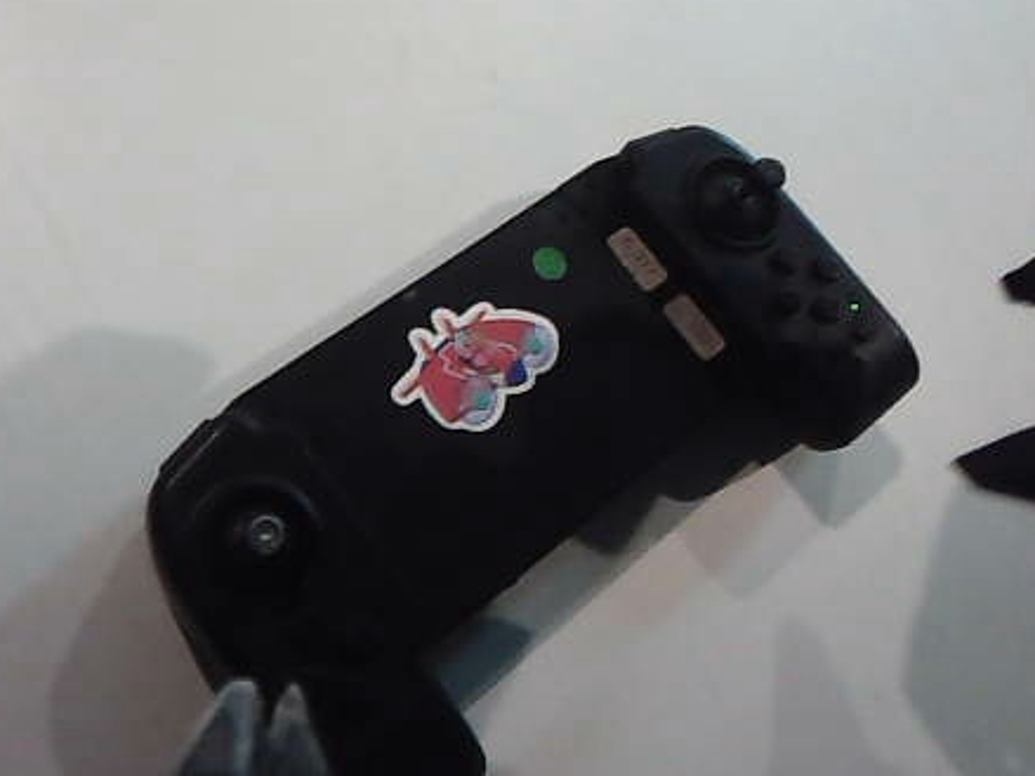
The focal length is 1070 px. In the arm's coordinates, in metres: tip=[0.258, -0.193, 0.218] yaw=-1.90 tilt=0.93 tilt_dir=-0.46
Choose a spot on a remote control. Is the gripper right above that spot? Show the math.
Remote control: at (397, 475)
Spot straight below the gripper: (186, 759)
Error right in the picture: about 0.046 m
Error up in the picture: about 0.066 m
Picture right, in the arm's axes = (cos(yaw), sin(yaw)) = (cos(-1.90), sin(-1.90)) = (-0.323, -0.946)
Picture up, in the arm's axes = (-sin(yaw), cos(yaw)) = (0.946, -0.323)
Move = error right * picture right + error up * picture up = 0.046 * (-0.323, -0.946) + 0.066 * (0.946, -0.323) = (0.048, -0.065) m
New position = tip + move = (0.258, -0.193) + (0.048, -0.065) = (0.306, -0.258) m
Distance to move = sqrt(0.048^2 + (-0.065)^2) = 0.081 m
Lined up (within 0.02 m)? 0.081 >= 0.02, so no
